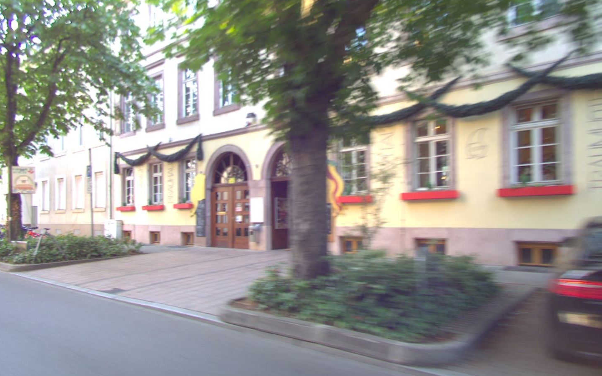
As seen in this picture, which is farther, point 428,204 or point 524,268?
point 428,204

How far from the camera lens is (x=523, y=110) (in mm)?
10235

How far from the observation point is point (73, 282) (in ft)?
31.3

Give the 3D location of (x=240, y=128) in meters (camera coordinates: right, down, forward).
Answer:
(-2.25, -2.13, 15.44)

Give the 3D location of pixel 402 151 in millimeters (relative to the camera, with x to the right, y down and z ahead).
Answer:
(2717, -962, 11343)

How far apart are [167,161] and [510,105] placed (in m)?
13.3

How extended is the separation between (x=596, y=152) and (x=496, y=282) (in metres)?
4.15

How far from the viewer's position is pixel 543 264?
9325mm

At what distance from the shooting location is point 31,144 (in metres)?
14.6

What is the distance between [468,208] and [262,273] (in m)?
5.22

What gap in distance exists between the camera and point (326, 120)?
5.58m

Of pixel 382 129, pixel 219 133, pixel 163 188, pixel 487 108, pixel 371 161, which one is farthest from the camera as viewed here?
pixel 163 188

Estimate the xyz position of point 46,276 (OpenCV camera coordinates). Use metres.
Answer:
(-6.57, 2.23, 10.47)

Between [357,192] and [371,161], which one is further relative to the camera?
[371,161]

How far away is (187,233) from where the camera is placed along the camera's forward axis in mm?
17074

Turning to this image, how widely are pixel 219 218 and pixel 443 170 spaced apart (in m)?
8.90

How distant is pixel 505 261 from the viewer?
379 inches

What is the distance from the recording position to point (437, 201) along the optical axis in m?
10.7

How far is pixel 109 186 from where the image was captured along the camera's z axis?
70.0 ft

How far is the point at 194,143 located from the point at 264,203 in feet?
15.0

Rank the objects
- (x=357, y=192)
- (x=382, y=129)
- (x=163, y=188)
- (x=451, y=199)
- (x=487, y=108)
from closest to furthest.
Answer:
(x=382, y=129) < (x=357, y=192) < (x=487, y=108) < (x=451, y=199) < (x=163, y=188)

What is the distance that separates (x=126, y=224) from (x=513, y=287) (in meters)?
17.9

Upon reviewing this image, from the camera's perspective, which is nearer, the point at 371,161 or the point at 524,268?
the point at 524,268
